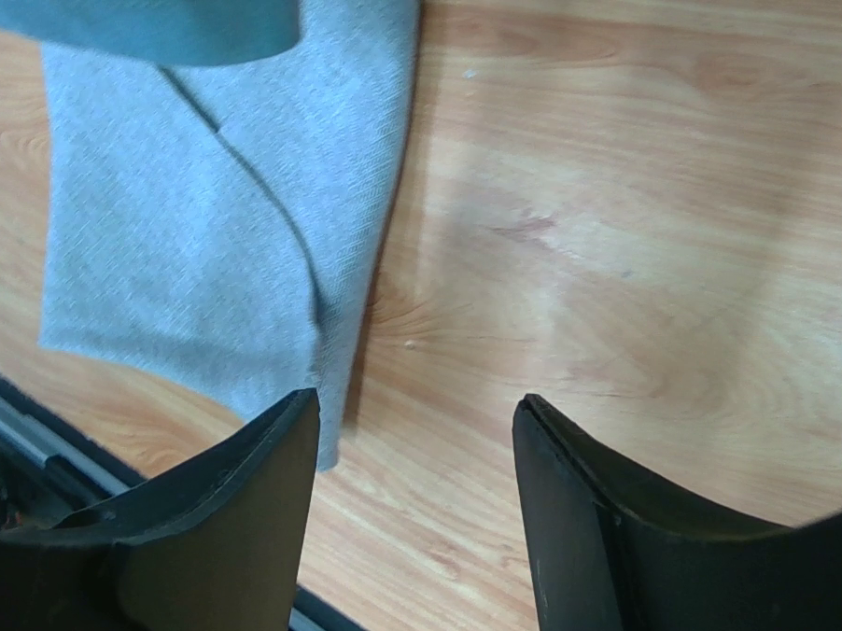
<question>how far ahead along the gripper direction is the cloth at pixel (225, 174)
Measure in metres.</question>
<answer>0.156 metres</answer>
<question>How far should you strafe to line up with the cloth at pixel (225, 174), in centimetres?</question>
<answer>Left by 9.0 centimetres</answer>
